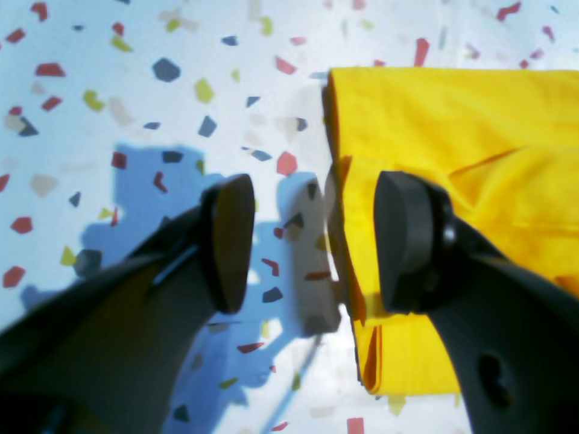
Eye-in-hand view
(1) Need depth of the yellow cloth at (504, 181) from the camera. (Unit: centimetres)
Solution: Roughly 17.9 cm from the viewpoint.
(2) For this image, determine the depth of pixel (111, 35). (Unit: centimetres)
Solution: It's 19.0 cm away.
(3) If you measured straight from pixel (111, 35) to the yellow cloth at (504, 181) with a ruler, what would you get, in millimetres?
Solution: Looks like 236 mm.
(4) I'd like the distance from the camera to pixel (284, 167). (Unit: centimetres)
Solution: About 18.7 cm.
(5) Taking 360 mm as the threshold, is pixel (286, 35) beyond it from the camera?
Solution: nope
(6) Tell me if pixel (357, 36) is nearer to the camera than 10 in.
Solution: yep
